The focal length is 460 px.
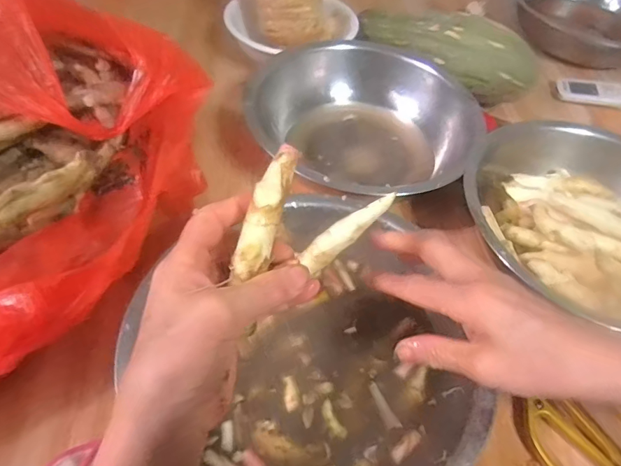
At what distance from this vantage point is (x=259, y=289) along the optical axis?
0.264 metres

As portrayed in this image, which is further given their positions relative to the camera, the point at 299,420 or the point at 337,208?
the point at 337,208

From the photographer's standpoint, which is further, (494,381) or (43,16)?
(43,16)

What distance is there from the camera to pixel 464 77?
2.024ft

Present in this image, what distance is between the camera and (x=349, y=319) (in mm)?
421

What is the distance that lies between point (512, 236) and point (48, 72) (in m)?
0.466

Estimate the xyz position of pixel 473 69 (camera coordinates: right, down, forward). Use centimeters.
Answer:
(22.0, -22.0, 60.7)

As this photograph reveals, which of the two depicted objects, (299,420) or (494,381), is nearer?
(494,381)

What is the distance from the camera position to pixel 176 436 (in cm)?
24.1

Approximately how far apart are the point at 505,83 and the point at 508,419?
0.428 m

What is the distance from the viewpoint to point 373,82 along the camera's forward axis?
1.941ft

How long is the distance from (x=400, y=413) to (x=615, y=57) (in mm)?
705

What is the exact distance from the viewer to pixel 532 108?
69.7cm

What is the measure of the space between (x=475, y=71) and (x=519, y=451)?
46.3 cm

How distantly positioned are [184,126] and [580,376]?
416 mm

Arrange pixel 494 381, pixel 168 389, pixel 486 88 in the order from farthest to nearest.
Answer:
pixel 486 88, pixel 494 381, pixel 168 389

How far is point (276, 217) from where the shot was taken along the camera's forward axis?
0.944 feet

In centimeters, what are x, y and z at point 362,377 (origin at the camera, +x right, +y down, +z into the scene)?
(4.5, 12.1, 38.8)

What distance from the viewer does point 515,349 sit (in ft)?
0.882

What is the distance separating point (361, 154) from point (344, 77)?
10.0 cm

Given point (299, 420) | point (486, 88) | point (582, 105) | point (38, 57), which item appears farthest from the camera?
point (582, 105)

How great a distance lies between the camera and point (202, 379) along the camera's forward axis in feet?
0.783

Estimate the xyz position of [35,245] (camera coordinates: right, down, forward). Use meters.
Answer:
(-0.216, 0.010, 0.376)
